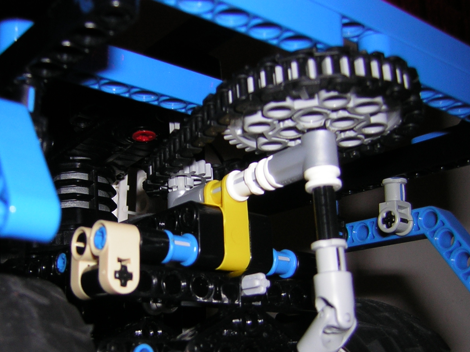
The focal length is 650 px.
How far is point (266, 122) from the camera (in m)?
0.152
